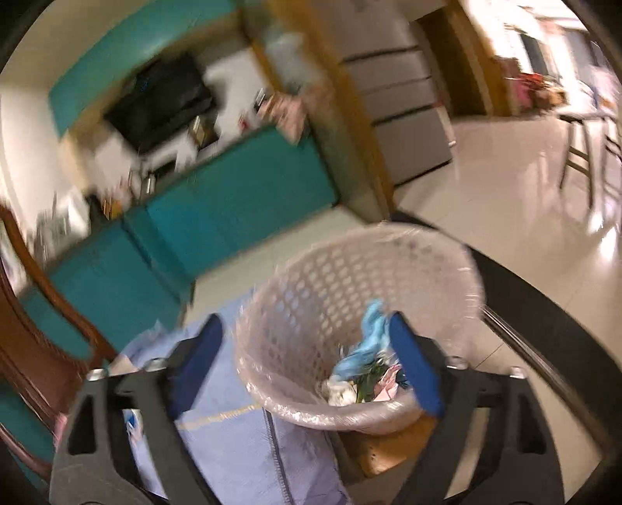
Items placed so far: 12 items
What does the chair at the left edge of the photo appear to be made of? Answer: The chair appears to be made of wood.
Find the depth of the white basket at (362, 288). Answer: 0.4 m.
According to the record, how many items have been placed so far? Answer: 12 items
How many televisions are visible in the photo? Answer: There is one television visible.
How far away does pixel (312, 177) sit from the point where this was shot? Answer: 1.6 m.
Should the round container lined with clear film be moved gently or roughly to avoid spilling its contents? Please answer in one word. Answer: Gently
